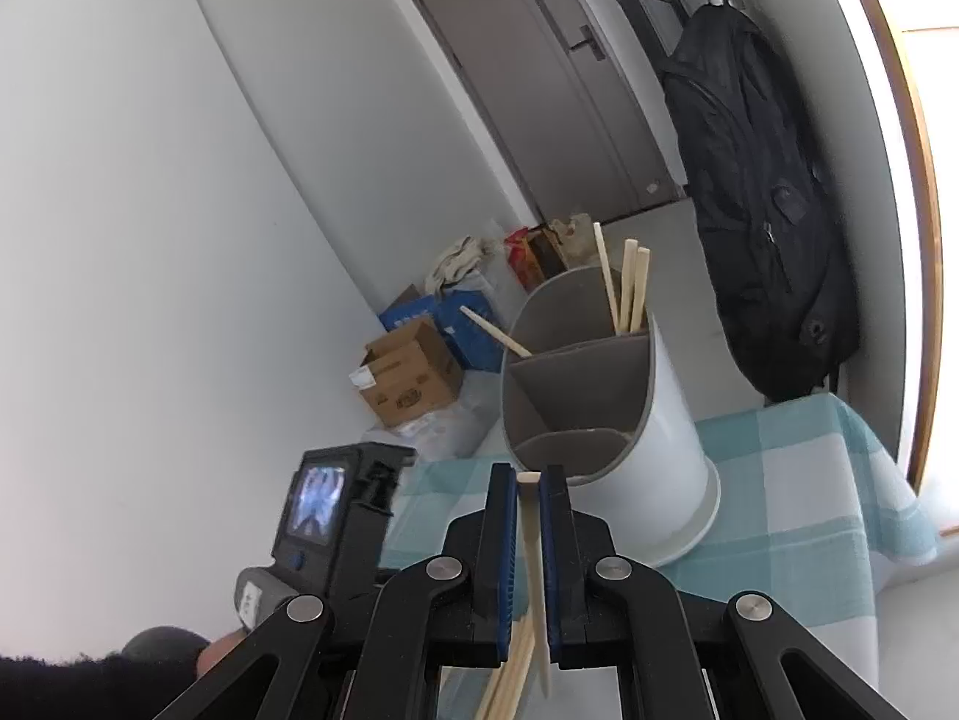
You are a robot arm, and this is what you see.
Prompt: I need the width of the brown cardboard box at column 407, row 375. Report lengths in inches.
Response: 11.6 in

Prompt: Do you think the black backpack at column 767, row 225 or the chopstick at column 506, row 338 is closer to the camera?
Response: the chopstick

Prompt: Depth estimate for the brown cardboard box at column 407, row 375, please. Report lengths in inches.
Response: 50.0 in

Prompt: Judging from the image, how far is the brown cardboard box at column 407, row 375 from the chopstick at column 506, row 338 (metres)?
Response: 1.017 m

